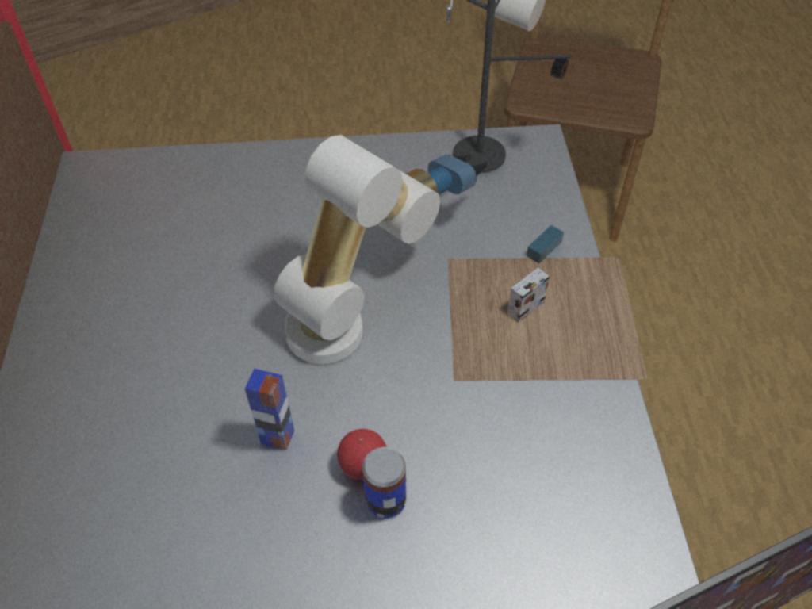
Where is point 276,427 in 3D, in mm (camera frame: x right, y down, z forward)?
(-212, 200, 1332)

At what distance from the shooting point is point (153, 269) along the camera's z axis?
1.651 m

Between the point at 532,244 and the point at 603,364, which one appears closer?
the point at 603,364

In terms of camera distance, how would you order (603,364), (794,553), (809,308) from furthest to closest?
(809,308) > (603,364) > (794,553)

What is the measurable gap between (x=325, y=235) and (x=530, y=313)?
450 millimetres

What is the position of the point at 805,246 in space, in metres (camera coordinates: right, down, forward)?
(1.314, -0.192, 2.685)

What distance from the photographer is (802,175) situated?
2899mm

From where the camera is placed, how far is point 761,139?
9.923 ft

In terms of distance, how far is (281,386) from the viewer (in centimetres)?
128.9

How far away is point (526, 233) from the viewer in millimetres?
1705

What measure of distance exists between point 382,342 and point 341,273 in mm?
194

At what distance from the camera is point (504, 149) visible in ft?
6.082

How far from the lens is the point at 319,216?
1.363 m

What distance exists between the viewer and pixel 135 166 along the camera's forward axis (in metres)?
1.845

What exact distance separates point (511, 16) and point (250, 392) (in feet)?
3.134

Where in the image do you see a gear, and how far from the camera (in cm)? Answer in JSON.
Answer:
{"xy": [559, 68], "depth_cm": 156.7}

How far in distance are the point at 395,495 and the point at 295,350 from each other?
373 millimetres

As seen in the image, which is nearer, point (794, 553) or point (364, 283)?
point (794, 553)
